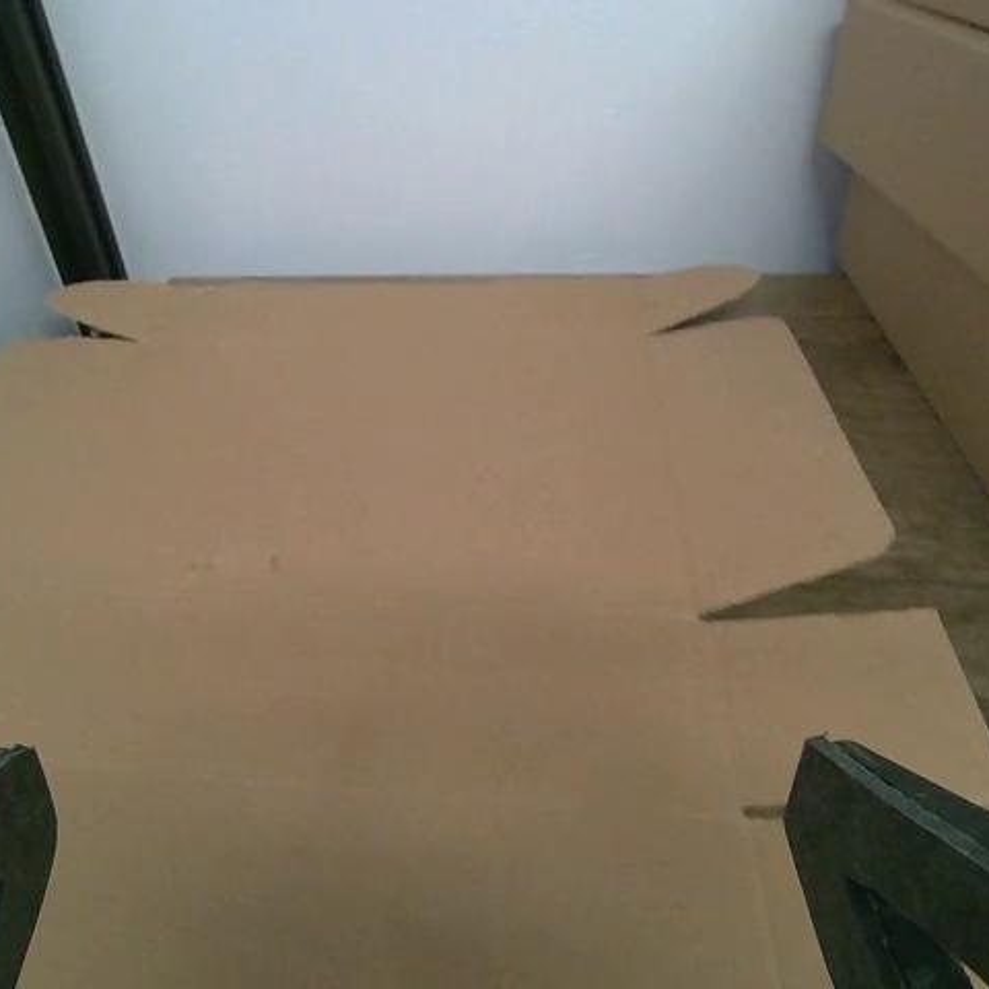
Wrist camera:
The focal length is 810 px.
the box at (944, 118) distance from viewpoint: 279 mm
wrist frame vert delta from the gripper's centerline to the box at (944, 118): Up: 76 mm
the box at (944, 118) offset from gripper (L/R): Right: 185 mm
